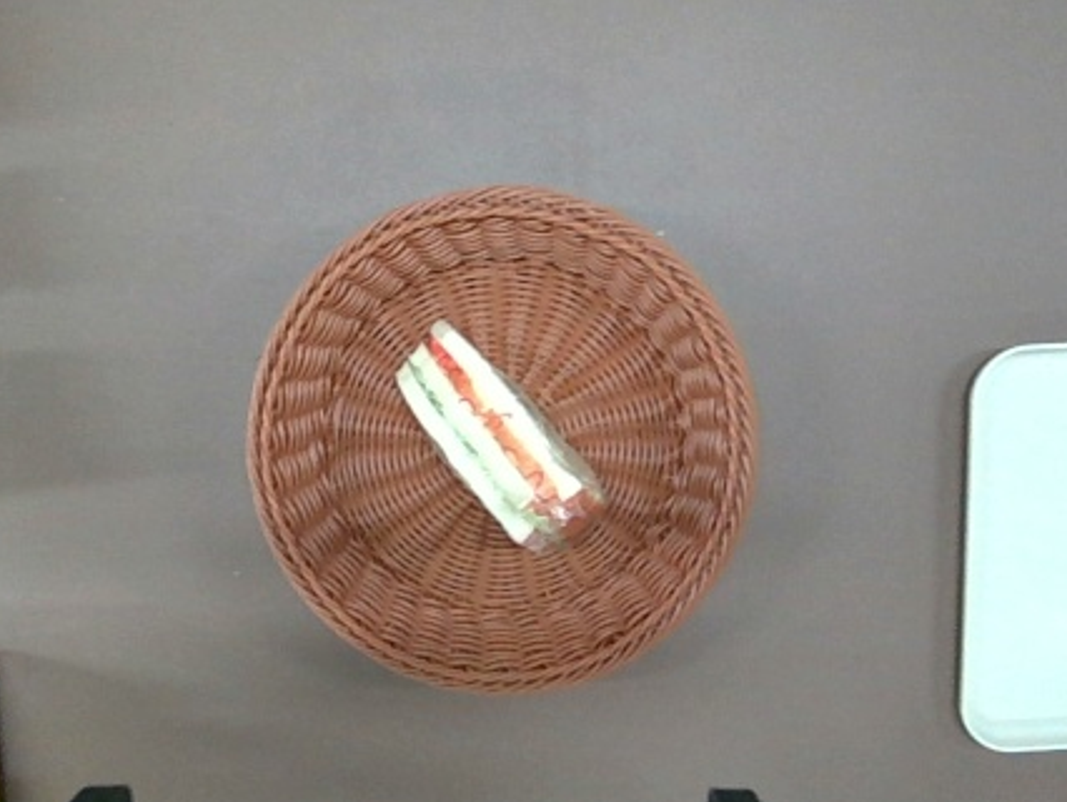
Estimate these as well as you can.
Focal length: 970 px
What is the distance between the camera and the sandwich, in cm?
51
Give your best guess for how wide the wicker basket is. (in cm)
29
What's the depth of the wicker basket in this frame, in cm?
59
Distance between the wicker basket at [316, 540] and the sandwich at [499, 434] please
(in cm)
15
